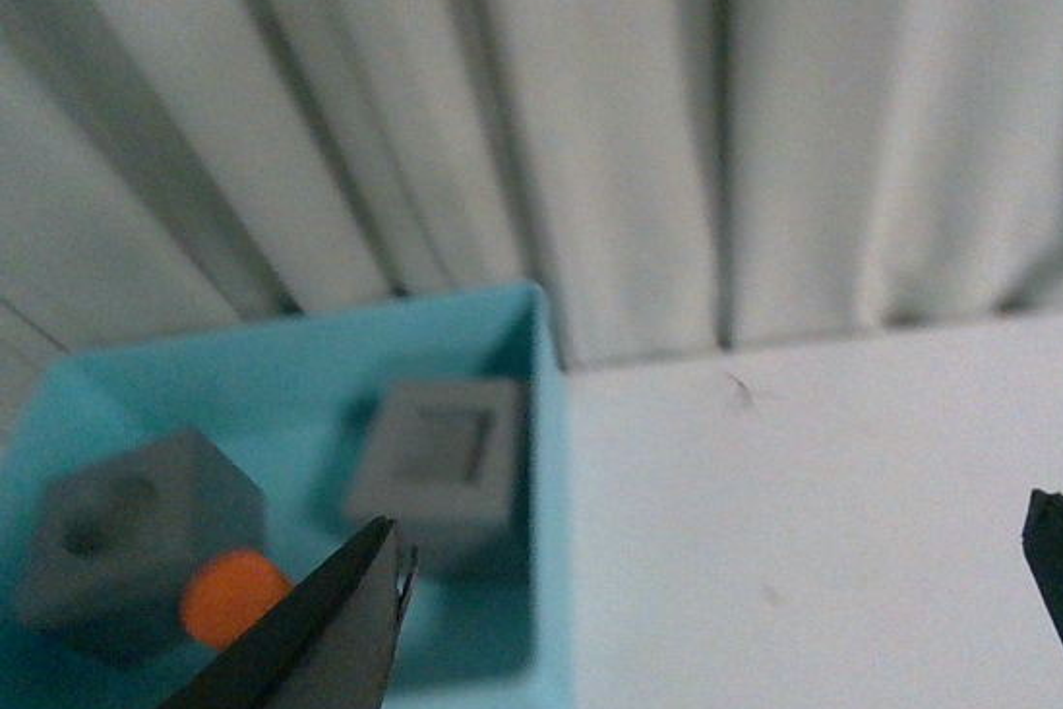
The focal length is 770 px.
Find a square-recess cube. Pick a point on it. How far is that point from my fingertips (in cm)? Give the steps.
Where the fingertips would meet: pixel (681, 523), depth ≈ 10.0 cm
Square-recess cube: pixel (440, 471), depth ≈ 40.3 cm
Ahead = object depth − fingertip depth = 40.3 − 10.0 = 30.3 cm
Right of the fingertips ≈ -10.2 cm
Down from the fingertips ≈ 4.1 cm
Total distance = √(ahead² + right² + down²) = √(30.3² + (-10.2)² + 4.1²) = 32.2 cm
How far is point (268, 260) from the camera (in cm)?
43.5
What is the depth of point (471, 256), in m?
0.43
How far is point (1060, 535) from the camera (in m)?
0.09
